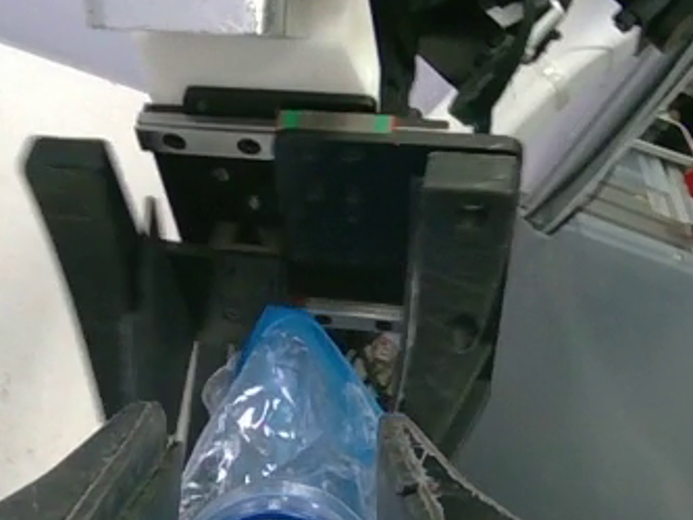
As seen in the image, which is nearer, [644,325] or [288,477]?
[288,477]

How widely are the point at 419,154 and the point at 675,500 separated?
628 mm

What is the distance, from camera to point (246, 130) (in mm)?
226

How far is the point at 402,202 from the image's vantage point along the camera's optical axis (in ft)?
0.75

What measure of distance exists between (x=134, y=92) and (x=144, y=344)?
0.60 metres

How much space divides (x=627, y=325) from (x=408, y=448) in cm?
80.1

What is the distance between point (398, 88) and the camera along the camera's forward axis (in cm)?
27.3

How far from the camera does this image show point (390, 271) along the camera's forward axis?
24.6 cm

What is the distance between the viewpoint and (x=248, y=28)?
0.585 feet

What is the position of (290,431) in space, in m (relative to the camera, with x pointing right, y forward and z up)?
(-0.010, 0.161, -0.031)

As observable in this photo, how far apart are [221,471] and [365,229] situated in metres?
0.10

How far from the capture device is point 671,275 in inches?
37.99

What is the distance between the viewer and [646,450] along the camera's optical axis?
2.524ft

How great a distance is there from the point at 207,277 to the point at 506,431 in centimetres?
49.8

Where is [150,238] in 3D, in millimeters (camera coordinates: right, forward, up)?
(-52, 239, 6)

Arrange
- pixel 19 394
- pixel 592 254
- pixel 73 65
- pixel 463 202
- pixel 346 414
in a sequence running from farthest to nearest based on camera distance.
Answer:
pixel 592 254 → pixel 73 65 → pixel 19 394 → pixel 463 202 → pixel 346 414

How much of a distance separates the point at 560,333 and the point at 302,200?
2.065 feet

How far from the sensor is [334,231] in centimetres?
24.0

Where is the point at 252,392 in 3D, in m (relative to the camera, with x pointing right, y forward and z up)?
(-0.018, 0.175, -0.026)

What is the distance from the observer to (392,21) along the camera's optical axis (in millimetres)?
277

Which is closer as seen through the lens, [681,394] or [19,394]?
[19,394]

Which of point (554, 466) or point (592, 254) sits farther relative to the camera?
point (592, 254)

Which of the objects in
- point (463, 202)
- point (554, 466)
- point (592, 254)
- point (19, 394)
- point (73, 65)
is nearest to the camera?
point (463, 202)
